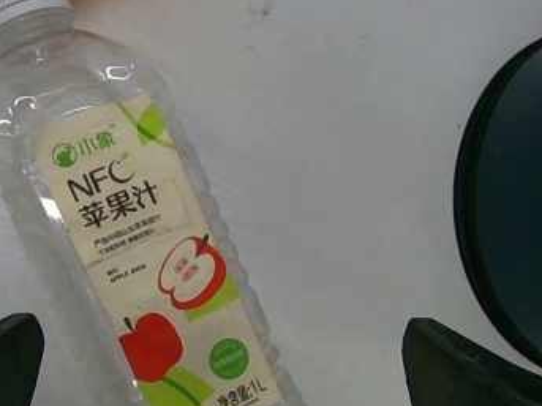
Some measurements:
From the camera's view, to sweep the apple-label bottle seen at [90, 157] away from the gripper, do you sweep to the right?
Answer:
No.
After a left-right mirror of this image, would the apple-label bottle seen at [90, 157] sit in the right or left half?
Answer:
Right.
